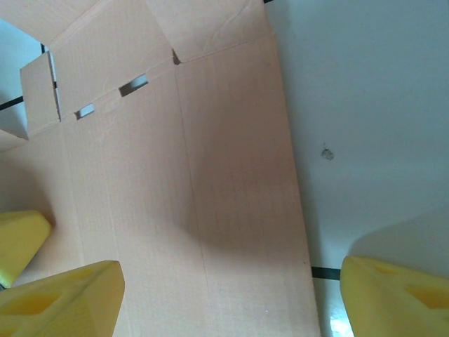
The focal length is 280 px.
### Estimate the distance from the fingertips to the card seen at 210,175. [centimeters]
approximately 4.1 cm

